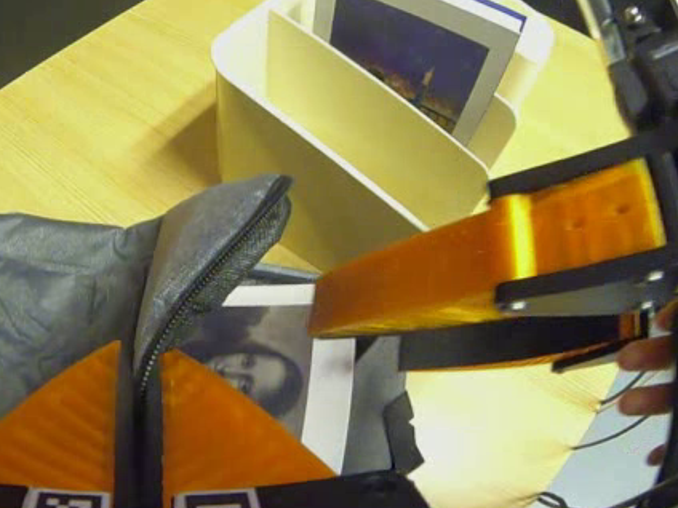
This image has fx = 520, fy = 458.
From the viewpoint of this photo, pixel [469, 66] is 38 centimetres away.
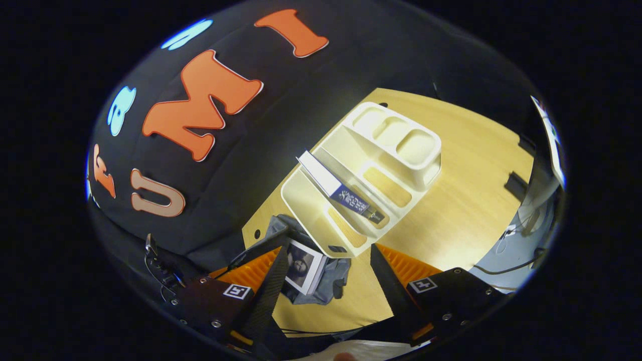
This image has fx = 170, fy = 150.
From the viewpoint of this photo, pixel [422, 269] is 8 centimetres away.
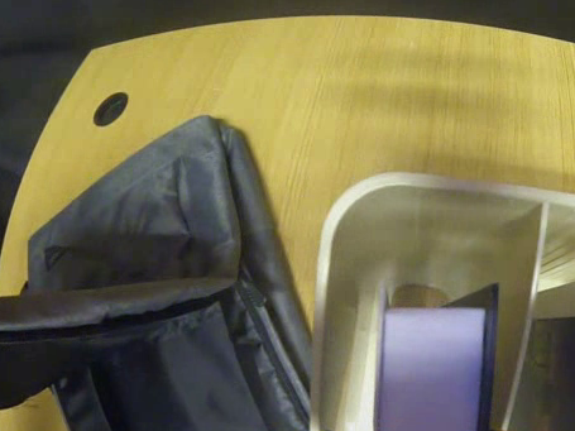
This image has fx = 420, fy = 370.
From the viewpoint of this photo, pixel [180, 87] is 49 centimetres away.
